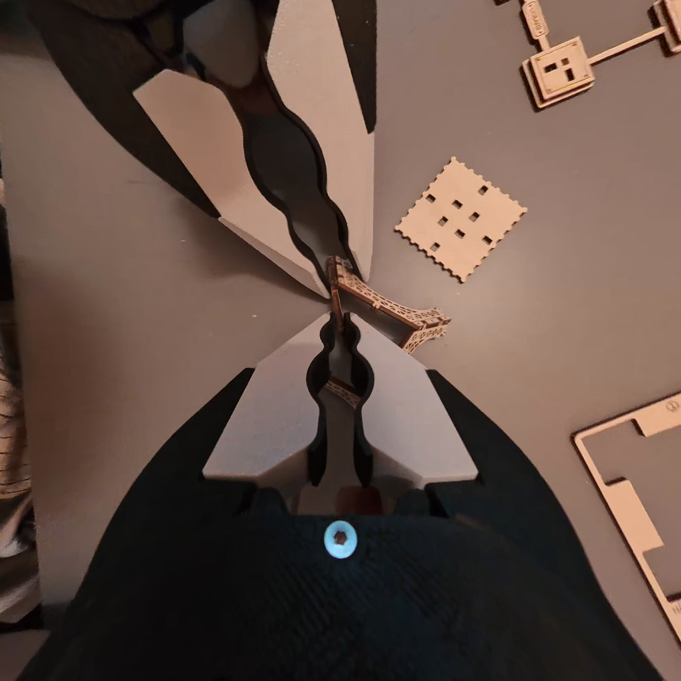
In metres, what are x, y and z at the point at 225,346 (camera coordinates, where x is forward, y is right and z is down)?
(0.171, -0.069, 0.004)

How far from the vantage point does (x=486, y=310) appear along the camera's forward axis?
0.486ft

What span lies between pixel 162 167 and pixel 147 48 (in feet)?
0.10

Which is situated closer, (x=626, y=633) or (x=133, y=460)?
(x=626, y=633)

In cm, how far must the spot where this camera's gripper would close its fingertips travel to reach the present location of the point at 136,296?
13.2

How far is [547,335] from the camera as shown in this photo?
0.14 meters

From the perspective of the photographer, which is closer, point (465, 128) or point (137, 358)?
point (465, 128)

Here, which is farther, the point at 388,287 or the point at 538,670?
the point at 388,287

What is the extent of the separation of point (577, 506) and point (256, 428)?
16.7 cm

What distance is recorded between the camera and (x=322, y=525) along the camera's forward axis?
52 mm

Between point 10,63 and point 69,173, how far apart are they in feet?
0.29

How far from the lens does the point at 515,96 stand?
14.4 cm

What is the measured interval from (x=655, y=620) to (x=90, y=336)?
1.133ft

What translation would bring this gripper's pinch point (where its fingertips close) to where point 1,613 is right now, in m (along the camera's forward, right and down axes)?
(0.077, -0.272, 0.233)

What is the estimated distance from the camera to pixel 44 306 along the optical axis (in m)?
0.19

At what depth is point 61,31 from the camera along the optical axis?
7.7 centimetres

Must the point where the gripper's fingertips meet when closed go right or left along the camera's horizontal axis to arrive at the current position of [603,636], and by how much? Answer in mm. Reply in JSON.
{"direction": "right", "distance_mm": 39}

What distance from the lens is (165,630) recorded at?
0.04 m

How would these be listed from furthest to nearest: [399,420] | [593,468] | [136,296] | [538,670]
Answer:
[136,296]
[593,468]
[399,420]
[538,670]

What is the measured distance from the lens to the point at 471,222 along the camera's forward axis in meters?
0.15

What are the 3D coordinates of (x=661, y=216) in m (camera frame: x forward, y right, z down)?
(0.135, 0.152, -0.059)

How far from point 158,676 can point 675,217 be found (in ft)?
0.75

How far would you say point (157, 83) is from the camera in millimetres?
86

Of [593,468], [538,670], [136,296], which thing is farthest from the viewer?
[136,296]

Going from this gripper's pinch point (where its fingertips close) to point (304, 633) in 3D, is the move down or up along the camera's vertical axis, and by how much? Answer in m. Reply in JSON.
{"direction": "down", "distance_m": 0.055}

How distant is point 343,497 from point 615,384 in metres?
0.15

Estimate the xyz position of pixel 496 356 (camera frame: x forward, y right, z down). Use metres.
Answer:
(0.148, 0.081, 0.009)
